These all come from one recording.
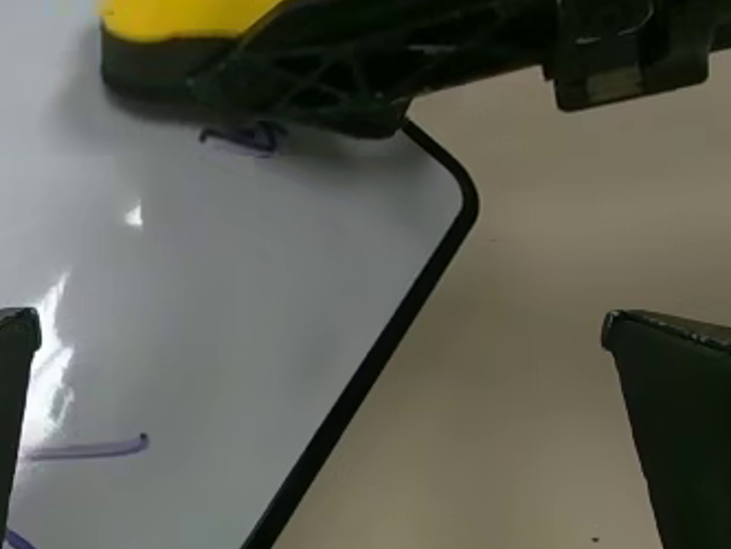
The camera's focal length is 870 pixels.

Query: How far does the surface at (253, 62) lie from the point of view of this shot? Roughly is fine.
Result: ~17 cm
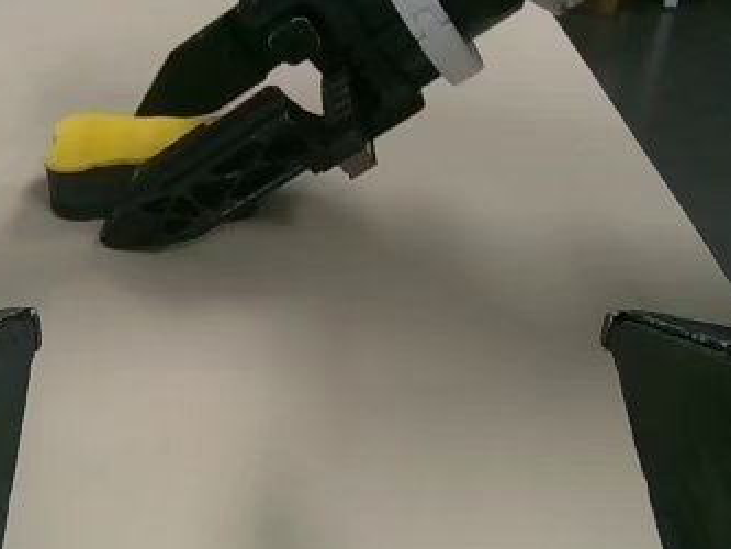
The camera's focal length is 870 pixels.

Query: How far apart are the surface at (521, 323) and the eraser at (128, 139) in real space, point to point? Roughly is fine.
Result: ~13 cm
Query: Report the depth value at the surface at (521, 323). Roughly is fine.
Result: ~27 cm
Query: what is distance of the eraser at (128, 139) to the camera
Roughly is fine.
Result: ~27 cm
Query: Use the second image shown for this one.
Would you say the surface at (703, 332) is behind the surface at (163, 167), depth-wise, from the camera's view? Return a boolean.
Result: false
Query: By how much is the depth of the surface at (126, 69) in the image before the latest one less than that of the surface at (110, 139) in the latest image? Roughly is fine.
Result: 9 cm
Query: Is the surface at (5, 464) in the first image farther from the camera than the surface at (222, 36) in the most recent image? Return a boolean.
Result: false
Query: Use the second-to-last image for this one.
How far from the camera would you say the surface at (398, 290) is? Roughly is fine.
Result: ~20 cm
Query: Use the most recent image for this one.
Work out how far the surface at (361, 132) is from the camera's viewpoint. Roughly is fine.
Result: ~26 cm
